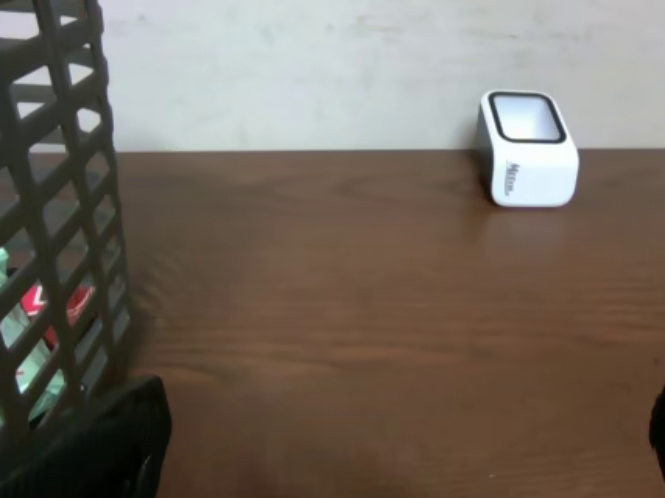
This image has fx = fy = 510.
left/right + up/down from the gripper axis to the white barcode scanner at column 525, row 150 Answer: 11.7 cm right, then 8.0 cm down.
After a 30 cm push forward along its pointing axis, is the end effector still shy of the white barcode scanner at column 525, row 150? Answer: Yes.
